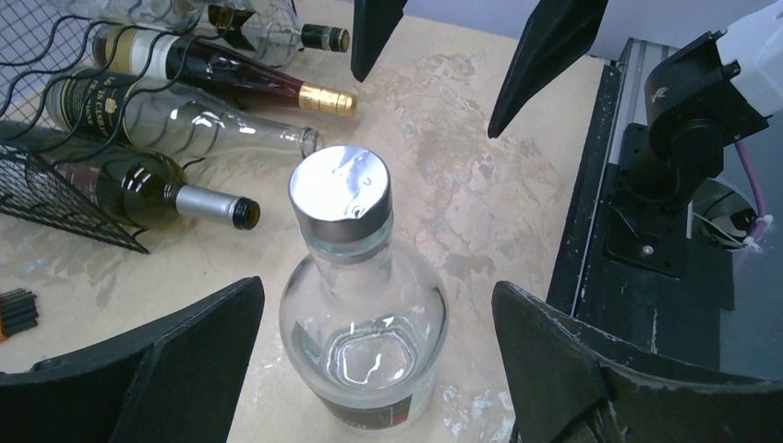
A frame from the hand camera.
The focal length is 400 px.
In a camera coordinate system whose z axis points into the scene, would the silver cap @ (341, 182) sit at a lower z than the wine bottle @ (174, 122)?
Yes
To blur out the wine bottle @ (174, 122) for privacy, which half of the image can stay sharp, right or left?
Right
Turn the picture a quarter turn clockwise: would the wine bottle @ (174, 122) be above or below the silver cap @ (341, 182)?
Above
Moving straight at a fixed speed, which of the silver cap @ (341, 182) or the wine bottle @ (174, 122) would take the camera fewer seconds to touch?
The silver cap
